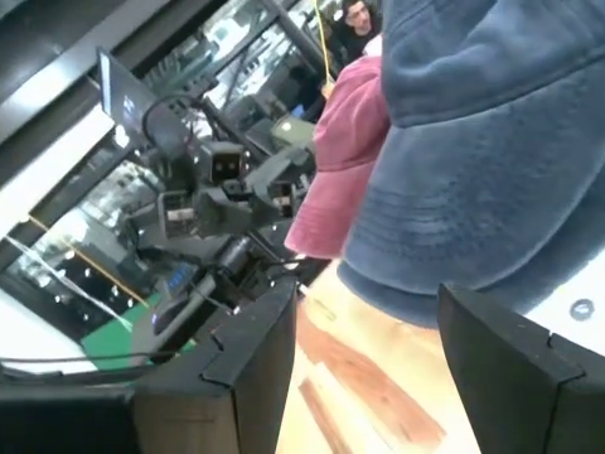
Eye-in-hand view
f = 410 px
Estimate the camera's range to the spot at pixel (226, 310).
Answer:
Around 103.3 centimetres
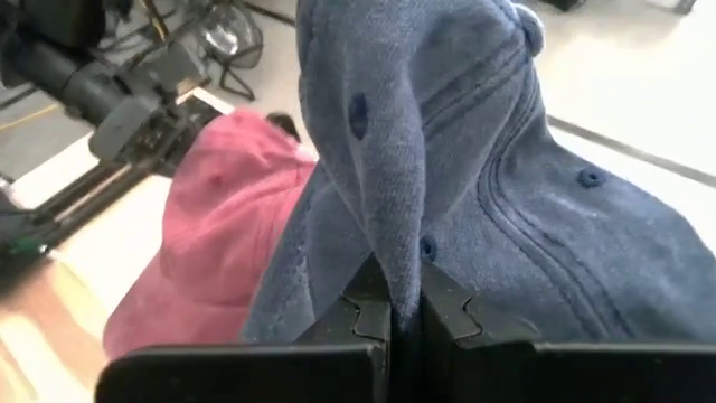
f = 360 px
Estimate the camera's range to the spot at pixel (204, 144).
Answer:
Around 28.7 centimetres
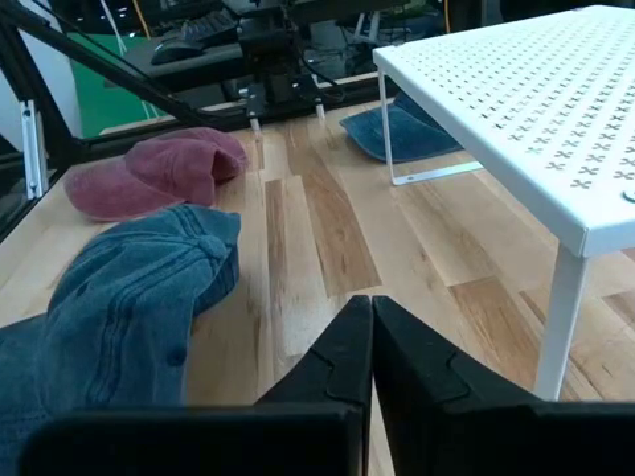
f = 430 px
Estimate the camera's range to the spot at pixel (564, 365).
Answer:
Around 16.9 centimetres
